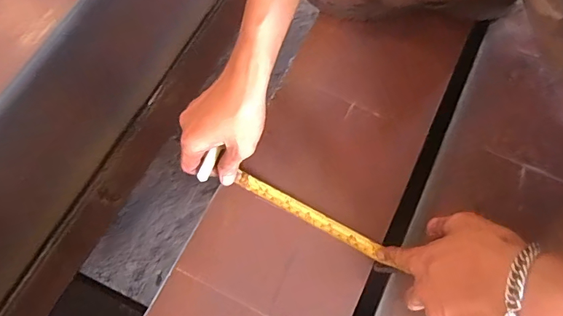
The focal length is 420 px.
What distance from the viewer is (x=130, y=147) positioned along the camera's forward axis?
3.343ft

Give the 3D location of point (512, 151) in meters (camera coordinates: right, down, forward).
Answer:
(0.266, -0.008, 0.485)

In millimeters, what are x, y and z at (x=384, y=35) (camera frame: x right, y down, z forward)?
(130, -156, 533)

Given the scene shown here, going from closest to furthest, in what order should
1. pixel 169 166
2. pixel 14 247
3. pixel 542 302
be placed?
pixel 542 302 → pixel 14 247 → pixel 169 166

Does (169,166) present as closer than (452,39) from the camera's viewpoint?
No

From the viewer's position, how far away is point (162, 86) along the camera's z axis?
3.491 ft

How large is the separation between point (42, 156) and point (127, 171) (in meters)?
0.254

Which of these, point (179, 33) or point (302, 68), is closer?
point (302, 68)

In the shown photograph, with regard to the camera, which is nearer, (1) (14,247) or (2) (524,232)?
(2) (524,232)

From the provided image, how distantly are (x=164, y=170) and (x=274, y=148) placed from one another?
104.5cm

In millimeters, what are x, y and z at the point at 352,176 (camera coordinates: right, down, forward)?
(80, 21, 471)

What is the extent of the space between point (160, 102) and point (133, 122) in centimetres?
9.3

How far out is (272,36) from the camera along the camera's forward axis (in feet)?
1.165

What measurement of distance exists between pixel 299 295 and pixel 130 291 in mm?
1015

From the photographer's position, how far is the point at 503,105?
0.509 m

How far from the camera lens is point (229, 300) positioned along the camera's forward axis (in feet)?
1.388

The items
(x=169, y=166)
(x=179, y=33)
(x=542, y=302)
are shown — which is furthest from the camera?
(x=169, y=166)

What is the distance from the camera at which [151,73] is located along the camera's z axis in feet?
3.293

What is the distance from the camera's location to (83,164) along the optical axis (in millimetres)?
900

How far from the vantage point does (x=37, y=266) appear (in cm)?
89.9

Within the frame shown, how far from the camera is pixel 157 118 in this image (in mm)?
1072

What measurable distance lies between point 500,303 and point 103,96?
80.1cm

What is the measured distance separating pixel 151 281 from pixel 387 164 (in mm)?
1044
